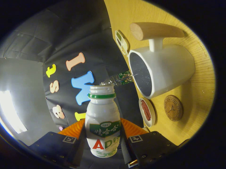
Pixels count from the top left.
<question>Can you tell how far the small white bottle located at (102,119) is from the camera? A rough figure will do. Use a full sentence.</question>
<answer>Seen from the camera, the small white bottle located at (102,119) lies at a depth of 9 centimetres.</answer>
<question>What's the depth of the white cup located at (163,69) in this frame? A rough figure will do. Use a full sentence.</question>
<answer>The distance between the camera and the white cup located at (163,69) comes out to 6 centimetres.</answer>
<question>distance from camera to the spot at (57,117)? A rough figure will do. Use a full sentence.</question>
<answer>The camera is separated from the spot at (57,117) by 85 centimetres.</answer>
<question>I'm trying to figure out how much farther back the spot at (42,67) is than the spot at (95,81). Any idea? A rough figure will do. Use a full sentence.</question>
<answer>The range offset of the spot at (42,67) beyond the spot at (95,81) is 24 centimetres.</answer>
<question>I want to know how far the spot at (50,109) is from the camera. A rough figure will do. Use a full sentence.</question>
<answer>The distance between the lens and the spot at (50,109) is 90 centimetres.</answer>
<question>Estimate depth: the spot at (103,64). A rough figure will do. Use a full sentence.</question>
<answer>The camera sees the spot at (103,64) at a depth of 83 centimetres.</answer>
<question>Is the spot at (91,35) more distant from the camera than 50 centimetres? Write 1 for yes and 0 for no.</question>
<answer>1</answer>
